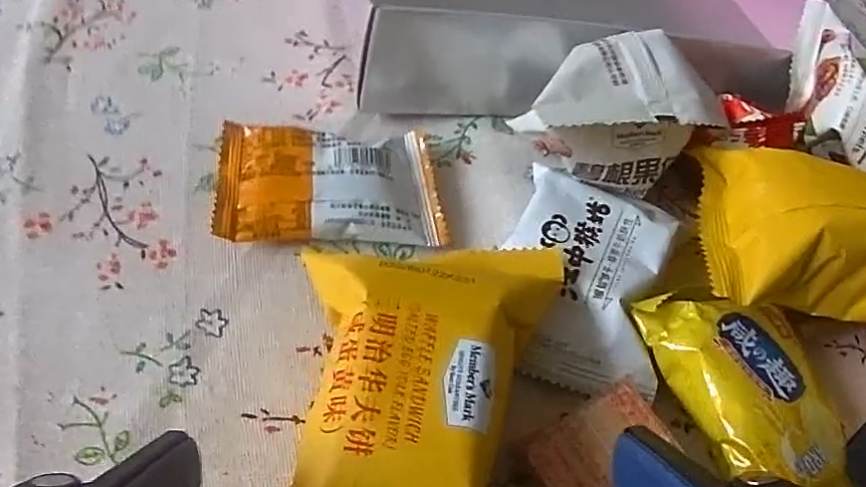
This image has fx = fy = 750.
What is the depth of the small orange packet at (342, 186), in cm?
25.0
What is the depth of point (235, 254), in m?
0.231
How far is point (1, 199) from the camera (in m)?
0.228
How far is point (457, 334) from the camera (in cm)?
17.1
